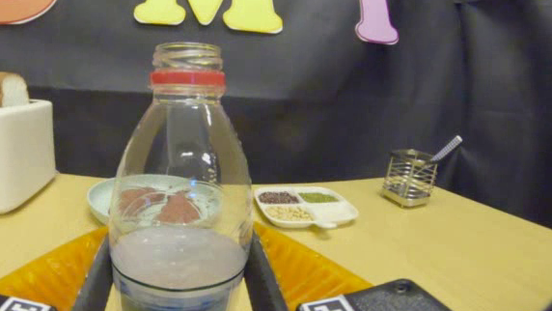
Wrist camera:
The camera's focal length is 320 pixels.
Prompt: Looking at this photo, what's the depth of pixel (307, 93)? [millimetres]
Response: About 722 millimetres from the camera.

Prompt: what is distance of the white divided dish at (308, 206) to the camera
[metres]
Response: Around 0.498 metres.

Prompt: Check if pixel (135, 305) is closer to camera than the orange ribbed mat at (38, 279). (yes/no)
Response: no

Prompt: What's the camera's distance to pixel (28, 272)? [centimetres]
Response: Around 7.9 centimetres.

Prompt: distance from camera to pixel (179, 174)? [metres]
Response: 0.098 metres from the camera.

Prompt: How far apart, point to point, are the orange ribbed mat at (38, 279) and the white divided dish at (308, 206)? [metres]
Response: Estimated: 0.441 metres.

